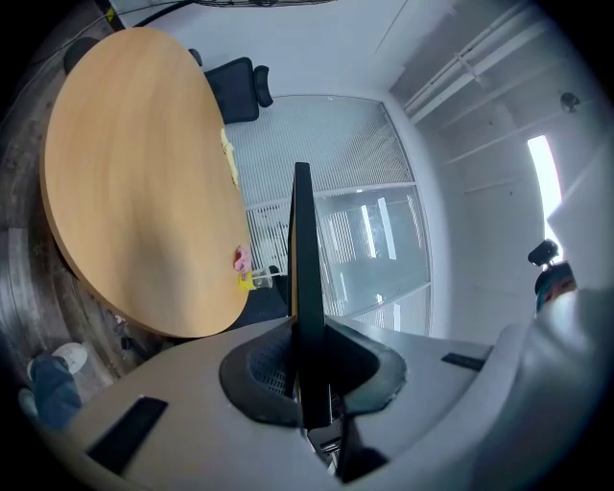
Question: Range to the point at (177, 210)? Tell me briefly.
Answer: Close to 25.1 centimetres.

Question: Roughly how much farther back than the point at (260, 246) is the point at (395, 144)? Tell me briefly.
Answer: 20.6 centimetres farther.

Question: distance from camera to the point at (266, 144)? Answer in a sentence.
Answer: The depth is 102.1 centimetres.

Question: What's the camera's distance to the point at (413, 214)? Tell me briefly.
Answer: 131.6 centimetres, roughly.

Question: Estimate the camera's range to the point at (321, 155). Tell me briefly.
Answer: Roughly 110.9 centimetres from the viewpoint.

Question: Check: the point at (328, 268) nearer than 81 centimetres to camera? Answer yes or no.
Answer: No

